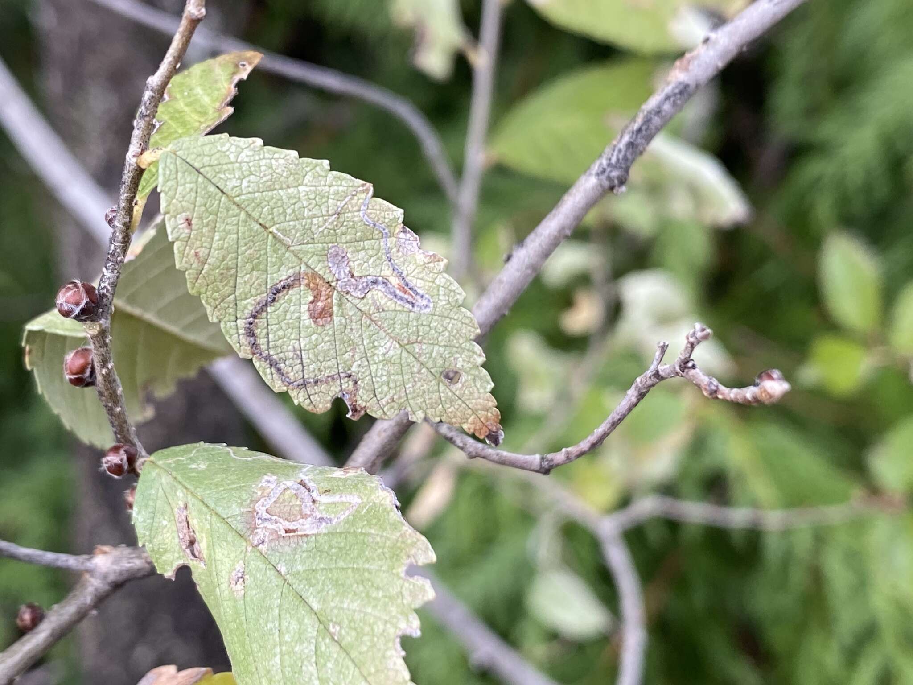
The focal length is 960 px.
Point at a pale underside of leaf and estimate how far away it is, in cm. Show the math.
Pixel: (323, 286)
Endpoints: (162, 154), (499, 431)
Size in pixels = sqrt((499 - 162)^2 + (431 - 154)^2) = 436 px
True size: about 5.5 cm
Depth = focal length * true size / size in pixels = 960 * 5.5 / 436 = 12.1 cm
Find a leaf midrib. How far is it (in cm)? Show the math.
Pixel: (335, 290)
Endpoints: (165, 148), (486, 425)
Size in pixels = sqrt((486 - 165)^2 + (425 - 148)^2) = 424 px
True size: about 5.3 cm
Depth = focal length * true size / size in pixels = 960 * 5.3 / 424 = 12.0 cm
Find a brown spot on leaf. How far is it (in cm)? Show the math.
Pixel: (295, 509)
Endpoints: (253, 517), (360, 501)
Size in pixels = sqrt((360 - 253)^2 + (517 - 501)^2) = 108 px
True size: about 1.4 cm
Depth = focal length * true size / size in pixels = 960 * 1.4 / 108 = 12.4 cm
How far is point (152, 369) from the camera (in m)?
0.161
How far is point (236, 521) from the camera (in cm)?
12.4
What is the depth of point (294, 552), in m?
0.123
